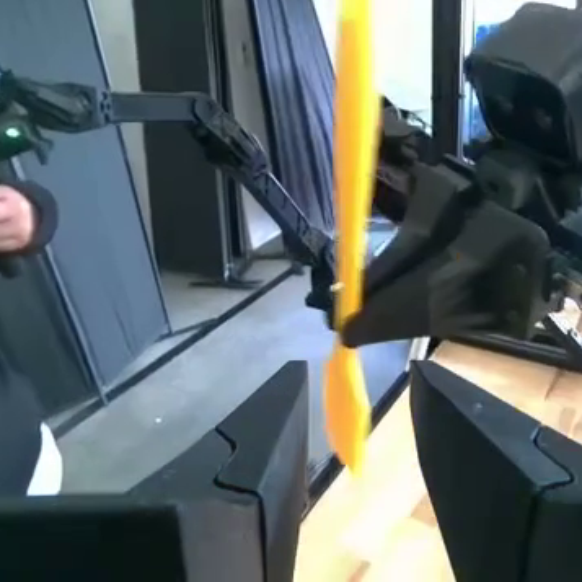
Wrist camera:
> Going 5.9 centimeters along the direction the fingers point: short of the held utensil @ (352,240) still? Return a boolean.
True
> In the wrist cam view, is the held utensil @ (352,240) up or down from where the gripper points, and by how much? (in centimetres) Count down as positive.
-0.6
